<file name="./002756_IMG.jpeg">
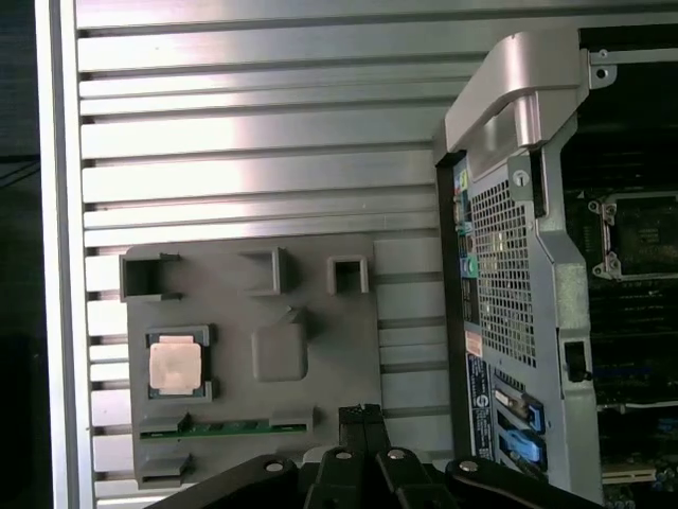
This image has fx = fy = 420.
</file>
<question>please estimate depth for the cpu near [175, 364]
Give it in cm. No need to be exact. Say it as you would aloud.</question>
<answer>Thirty-five centimetres</answer>
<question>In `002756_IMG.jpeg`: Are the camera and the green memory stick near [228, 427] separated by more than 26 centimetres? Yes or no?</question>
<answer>Yes</answer>
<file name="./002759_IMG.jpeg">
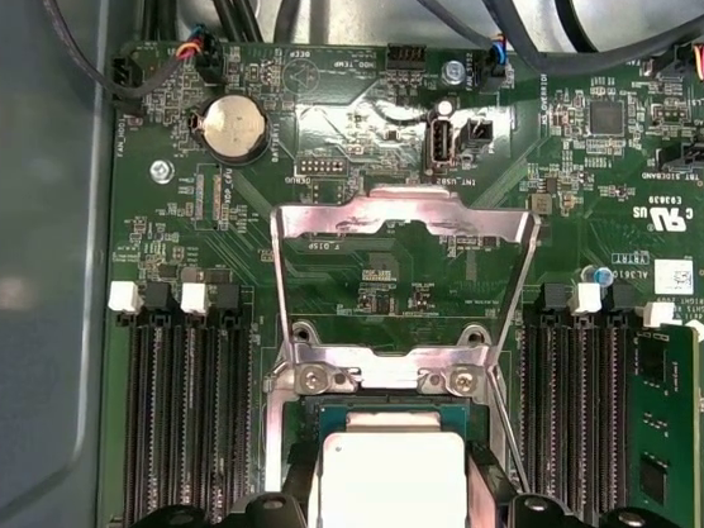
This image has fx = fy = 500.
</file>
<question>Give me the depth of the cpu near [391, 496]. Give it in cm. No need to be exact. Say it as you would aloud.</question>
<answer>Fifteen centimetres</answer>
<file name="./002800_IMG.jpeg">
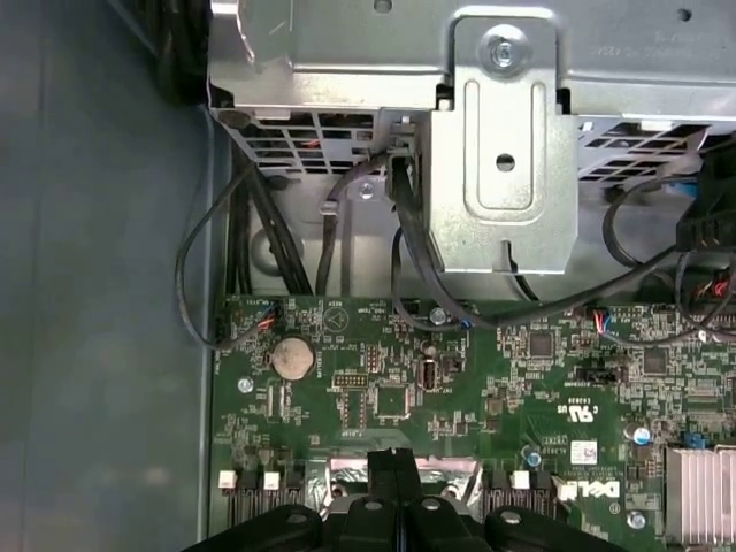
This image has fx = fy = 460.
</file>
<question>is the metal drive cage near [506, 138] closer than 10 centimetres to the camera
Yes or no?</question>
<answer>No</answer>
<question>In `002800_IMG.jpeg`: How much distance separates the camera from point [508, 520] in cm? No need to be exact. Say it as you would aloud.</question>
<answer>Ten centimetres</answer>
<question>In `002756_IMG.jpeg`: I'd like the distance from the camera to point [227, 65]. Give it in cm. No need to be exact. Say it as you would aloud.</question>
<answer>Thirty-eight centimetres</answer>
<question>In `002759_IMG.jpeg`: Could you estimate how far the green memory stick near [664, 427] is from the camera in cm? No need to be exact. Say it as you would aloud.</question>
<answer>Fourteen centimetres</answer>
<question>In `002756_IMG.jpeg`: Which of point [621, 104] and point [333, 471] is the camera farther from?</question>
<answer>Point [621, 104]</answer>
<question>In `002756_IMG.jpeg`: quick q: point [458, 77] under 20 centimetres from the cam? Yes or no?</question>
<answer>No</answer>
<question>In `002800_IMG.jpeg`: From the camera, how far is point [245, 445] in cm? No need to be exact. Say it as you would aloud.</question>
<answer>Twenty-two centimetres</answer>
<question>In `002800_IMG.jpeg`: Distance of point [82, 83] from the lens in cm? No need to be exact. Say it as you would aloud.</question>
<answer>Eleven centimetres</answer>
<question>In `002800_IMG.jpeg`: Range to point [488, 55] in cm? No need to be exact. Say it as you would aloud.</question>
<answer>Fifteen centimetres</answer>
